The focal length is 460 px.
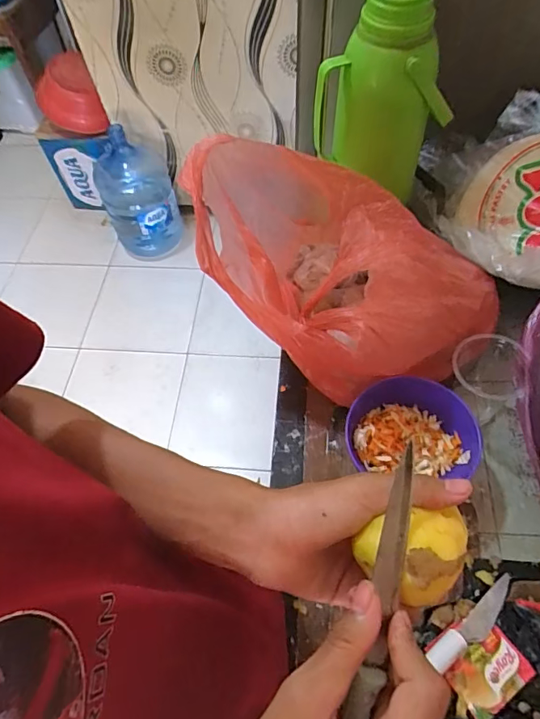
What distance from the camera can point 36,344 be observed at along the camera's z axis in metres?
0.294

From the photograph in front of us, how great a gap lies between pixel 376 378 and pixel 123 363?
124.9 cm

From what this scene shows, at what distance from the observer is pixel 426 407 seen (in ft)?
1.976

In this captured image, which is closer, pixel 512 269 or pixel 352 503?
pixel 352 503

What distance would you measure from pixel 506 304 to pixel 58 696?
789mm

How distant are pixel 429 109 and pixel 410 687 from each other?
656 mm

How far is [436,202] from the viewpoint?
75.7 cm

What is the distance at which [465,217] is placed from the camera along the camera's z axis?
0.736 metres

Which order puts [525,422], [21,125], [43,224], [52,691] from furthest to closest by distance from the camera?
[21,125] → [43,224] → [525,422] → [52,691]

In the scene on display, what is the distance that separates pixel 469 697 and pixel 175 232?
5.666ft

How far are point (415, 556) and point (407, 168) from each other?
618mm

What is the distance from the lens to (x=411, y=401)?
0.601 metres

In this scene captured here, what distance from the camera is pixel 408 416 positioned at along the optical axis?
1.932 feet

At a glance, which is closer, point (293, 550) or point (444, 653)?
point (293, 550)

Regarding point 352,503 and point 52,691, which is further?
point 352,503

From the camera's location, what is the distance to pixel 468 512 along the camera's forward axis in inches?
22.52

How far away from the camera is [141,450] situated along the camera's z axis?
12.18 inches

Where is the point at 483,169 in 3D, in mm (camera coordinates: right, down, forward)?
(330, -295, 707)

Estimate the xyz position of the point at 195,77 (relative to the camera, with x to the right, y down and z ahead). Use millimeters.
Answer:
(-247, -932, 1505)

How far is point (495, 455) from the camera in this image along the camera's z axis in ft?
2.050

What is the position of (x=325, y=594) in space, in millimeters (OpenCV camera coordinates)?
(35, 147, 285)

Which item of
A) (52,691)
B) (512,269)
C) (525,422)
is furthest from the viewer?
(512,269)

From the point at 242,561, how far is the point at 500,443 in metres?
0.490
